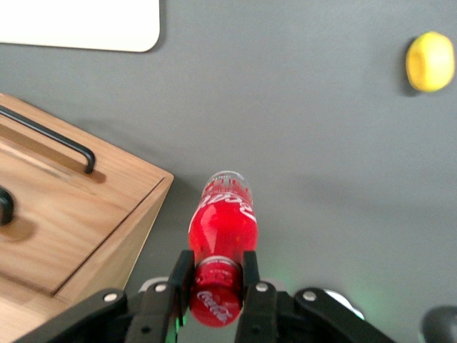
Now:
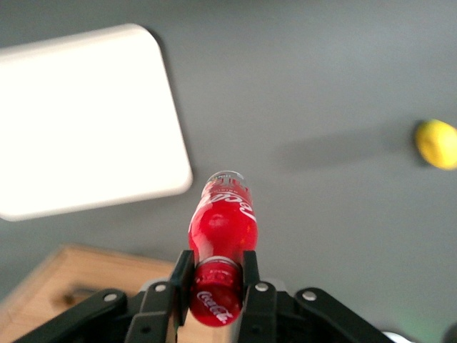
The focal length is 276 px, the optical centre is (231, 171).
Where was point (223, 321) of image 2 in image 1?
moved
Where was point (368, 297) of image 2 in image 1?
[321, 244]
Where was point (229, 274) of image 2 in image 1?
moved
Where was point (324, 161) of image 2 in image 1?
[305, 60]
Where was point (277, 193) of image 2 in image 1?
[248, 86]
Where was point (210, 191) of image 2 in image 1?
moved
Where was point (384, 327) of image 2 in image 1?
[330, 286]
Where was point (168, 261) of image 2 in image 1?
[116, 143]
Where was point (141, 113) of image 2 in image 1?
out of view
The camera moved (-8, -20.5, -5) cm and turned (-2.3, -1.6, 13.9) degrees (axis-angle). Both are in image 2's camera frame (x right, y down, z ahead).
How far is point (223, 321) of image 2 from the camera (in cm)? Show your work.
Same point in image 1: it moved, so can't triangulate
Depth by eye ≈ 13.5 cm
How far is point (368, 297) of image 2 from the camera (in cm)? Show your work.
Same point in image 1: (321, 244)
Lens distortion: small
With the camera's turn undone = (321, 244) rotated by (2.3, 1.6, -13.9) degrees = (342, 208)
Shift in y = 208 - 297 = -89 px
Pixels from centre = 208 - 171 = 37 px
Depth = (focal length * move down - pixels from centre * move ahead) / shift = (276 * (-20.5) - 37 * (-5)) / (-89) = (-5658 - (-185)) / (-89) = -5473 / (-89) = 61.5 cm
